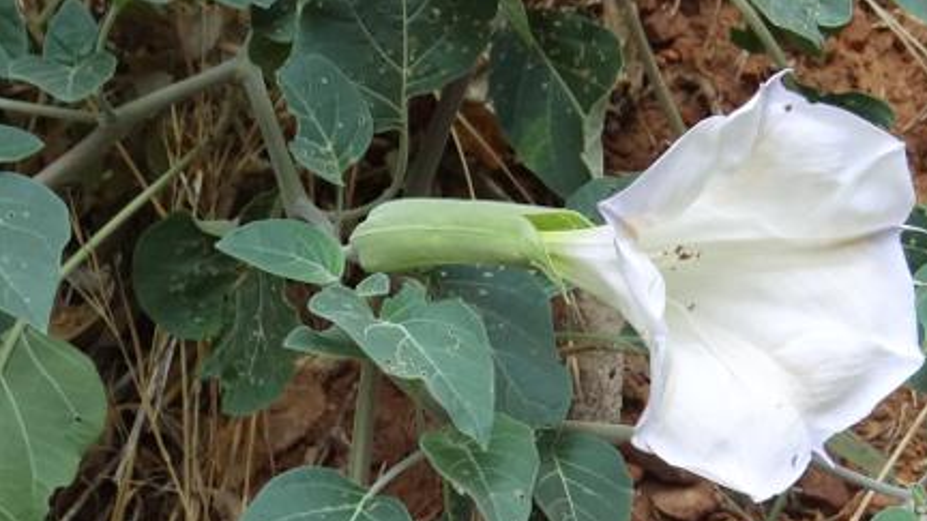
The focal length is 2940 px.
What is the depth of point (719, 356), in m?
0.926
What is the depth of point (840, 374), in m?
0.917
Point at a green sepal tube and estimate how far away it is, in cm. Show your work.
Location: (455, 234)
Edge pixels: (350, 241), (589, 226)
Apparent size = sqrt((589 - 350)^2 + (241 - 226)^2) = 239 px
Real size: about 7.6 cm
Depth = focal length * real size / apparent size = 2940 * 7.6 / 239 = 93.5 cm
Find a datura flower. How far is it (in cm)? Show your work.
Location: (726, 281)
Edge pixels: (365, 221), (915, 316)
Apparent size = sqrt((915 - 365)^2 + (316 - 221)^2) = 558 px
Real size: about 17.3 cm
Depth = focal length * real size / apparent size = 2940 * 17.3 / 558 = 91.2 cm
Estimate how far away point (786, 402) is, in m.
0.915
